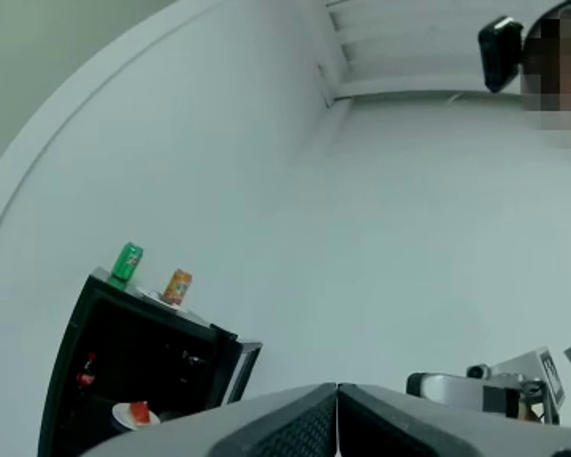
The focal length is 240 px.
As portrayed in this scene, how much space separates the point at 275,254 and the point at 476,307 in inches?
35.52

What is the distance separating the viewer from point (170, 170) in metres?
0.920

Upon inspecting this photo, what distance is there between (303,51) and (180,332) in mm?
1667

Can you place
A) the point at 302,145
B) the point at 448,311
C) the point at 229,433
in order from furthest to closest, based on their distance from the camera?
the point at 302,145 → the point at 448,311 → the point at 229,433

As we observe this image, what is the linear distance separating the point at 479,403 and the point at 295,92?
1620 mm

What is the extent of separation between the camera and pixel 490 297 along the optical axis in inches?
24.65

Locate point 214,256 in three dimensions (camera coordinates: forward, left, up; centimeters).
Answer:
(111.1, 32.9, -12.3)

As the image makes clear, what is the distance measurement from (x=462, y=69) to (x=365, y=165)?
0.975 m

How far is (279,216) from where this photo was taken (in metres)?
1.308

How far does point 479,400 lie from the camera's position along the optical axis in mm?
105

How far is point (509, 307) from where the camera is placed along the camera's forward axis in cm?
57.3

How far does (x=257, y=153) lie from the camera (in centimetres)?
125.5

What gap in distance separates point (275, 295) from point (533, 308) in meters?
1.037

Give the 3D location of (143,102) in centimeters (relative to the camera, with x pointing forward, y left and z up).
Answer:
(80.2, 51.6, 46.1)

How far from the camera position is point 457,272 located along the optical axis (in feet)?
2.413

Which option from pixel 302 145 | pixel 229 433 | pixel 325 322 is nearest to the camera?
pixel 229 433

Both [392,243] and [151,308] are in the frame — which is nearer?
[151,308]

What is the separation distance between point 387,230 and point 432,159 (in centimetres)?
49.7

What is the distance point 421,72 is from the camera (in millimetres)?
1321

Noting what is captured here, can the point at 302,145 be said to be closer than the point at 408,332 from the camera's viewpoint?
No

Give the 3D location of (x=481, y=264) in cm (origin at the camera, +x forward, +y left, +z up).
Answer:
(70.5, -72.6, -11.1)

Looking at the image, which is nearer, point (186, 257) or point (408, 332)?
point (408, 332)

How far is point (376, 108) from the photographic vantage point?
1532 mm
